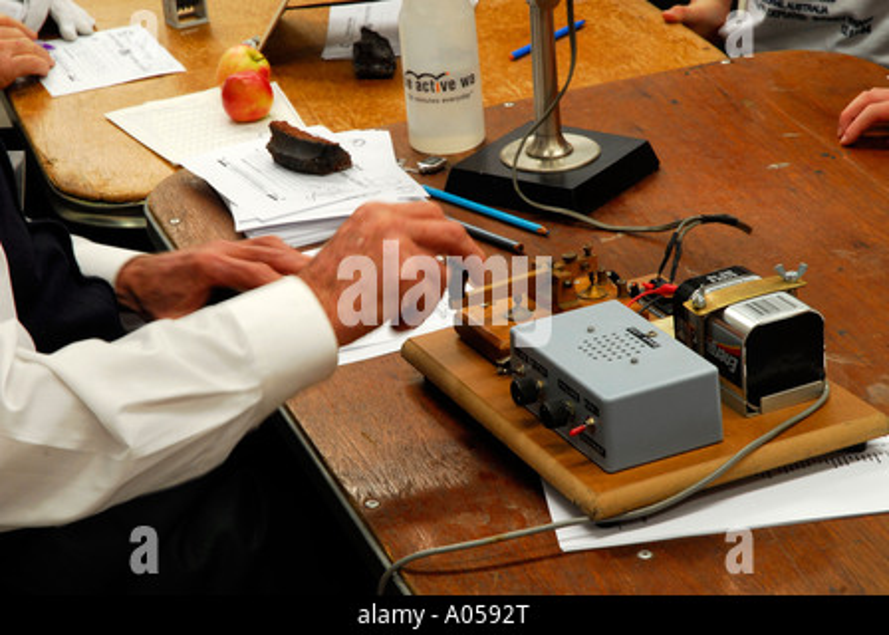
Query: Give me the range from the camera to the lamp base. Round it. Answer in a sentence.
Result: It's about 5 feet away.
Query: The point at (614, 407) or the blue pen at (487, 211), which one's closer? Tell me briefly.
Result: The point at (614, 407), I think.
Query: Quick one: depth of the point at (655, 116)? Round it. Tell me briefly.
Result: Roughly 6 feet.
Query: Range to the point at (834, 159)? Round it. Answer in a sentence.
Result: The depth is 6 feet.
